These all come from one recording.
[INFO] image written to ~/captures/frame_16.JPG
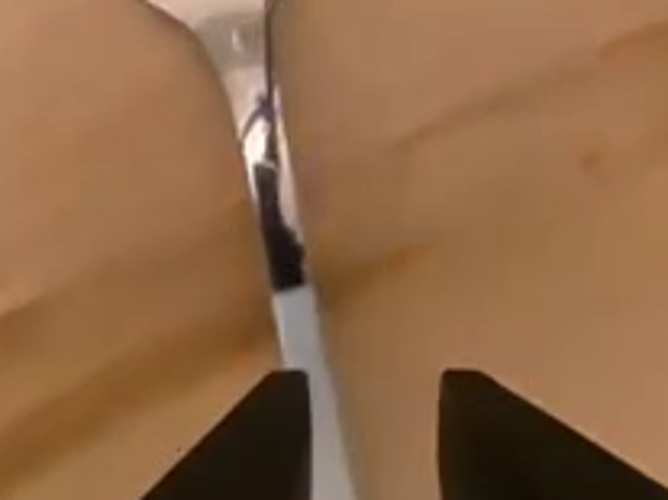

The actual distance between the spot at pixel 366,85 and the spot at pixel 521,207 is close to 2 cm.
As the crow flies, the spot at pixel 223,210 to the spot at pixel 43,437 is 3 cm.
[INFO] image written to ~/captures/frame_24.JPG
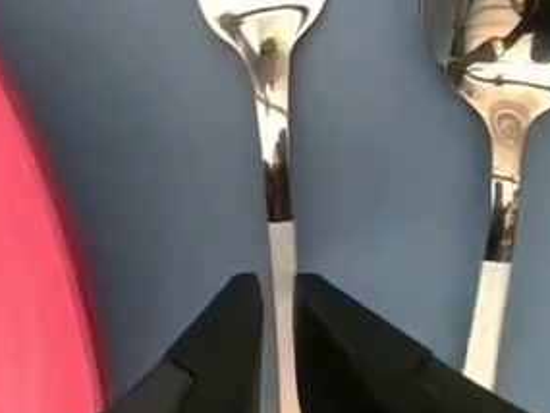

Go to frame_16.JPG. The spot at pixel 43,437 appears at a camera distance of 11 cm.
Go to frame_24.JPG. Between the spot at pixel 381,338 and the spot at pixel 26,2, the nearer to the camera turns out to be the spot at pixel 381,338.
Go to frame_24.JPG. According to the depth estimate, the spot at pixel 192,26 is 11 cm from the camera.
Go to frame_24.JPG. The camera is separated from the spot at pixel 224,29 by 11 cm.
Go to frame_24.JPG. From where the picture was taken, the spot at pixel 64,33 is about 12 cm away.
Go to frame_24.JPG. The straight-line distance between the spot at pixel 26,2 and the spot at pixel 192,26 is 3 cm.
